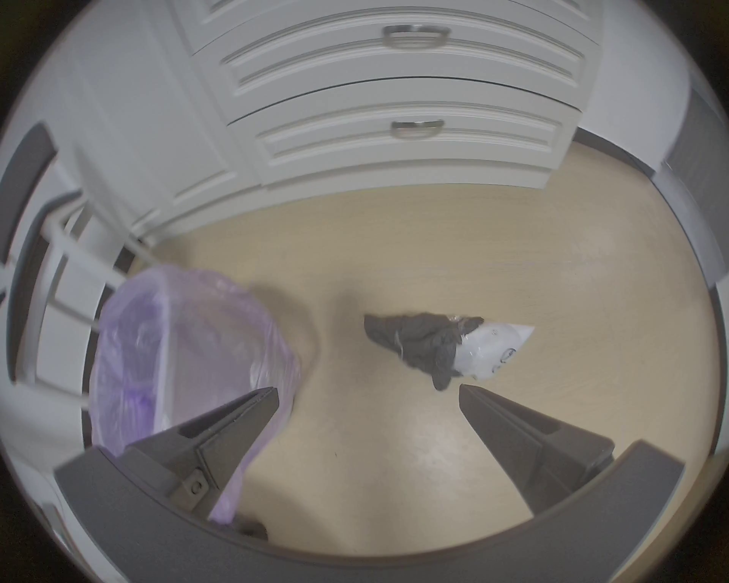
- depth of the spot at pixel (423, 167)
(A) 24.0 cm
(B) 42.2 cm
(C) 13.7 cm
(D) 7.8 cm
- (B) 42.2 cm
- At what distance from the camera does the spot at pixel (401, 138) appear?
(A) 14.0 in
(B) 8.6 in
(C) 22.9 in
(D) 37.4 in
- (A) 14.0 in
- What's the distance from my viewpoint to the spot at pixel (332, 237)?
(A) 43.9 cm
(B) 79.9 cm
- (A) 43.9 cm
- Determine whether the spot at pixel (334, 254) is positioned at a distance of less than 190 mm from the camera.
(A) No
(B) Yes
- (A) No
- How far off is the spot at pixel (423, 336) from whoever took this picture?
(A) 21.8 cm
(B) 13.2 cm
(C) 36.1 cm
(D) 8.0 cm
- (A) 21.8 cm
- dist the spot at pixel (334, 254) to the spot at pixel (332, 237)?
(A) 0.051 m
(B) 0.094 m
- (A) 0.051 m
